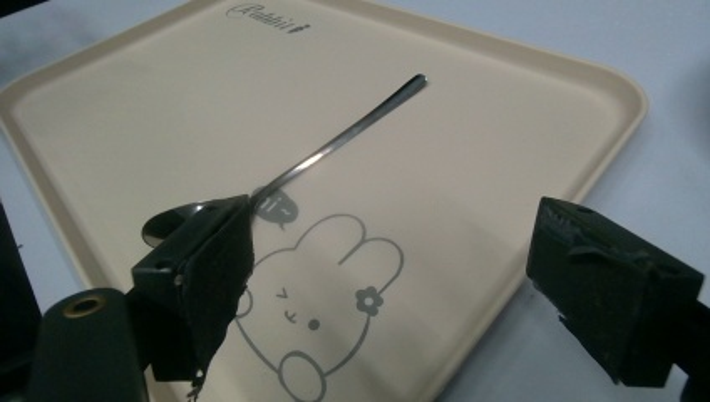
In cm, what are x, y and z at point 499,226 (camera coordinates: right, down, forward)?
(6.5, 1.2, 16.2)

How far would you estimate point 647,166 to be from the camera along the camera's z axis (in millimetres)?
174

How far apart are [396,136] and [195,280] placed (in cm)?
16.0

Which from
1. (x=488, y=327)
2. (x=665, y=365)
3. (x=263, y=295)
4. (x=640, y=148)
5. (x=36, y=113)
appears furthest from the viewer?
(x=36, y=113)

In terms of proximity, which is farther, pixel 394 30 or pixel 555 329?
pixel 394 30

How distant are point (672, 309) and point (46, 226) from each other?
0.265 m

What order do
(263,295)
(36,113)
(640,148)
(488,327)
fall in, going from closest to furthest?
(488,327), (263,295), (640,148), (36,113)

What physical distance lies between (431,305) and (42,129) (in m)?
0.296

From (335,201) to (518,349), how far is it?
0.332 ft

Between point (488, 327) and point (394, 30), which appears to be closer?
point (488, 327)

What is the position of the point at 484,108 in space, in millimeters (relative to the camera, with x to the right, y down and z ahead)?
(77, -54, 214)

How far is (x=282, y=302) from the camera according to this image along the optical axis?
152 mm

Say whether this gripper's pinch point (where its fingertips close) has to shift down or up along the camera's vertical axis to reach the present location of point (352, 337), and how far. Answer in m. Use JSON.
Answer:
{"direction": "down", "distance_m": 0.046}

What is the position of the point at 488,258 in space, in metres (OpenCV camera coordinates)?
(0.056, 0.024, 0.152)

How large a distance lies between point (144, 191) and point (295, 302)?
0.119 metres

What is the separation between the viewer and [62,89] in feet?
0.967

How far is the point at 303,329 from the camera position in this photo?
0.470 ft

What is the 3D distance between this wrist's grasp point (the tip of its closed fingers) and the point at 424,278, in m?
0.050

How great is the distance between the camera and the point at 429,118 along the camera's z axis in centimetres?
21.4

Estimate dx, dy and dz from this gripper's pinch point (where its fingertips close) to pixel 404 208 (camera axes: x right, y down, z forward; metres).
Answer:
(0.015, -0.003, 0.062)

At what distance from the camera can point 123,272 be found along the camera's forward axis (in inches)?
6.78

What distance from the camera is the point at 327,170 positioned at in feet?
0.649

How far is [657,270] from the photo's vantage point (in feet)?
0.203

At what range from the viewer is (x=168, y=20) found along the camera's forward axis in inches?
13.48

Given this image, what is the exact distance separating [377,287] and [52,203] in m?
0.188

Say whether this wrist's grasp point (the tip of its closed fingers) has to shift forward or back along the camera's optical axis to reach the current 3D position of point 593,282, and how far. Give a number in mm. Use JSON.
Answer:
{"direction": "back", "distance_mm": 40}

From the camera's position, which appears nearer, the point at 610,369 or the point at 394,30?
the point at 610,369
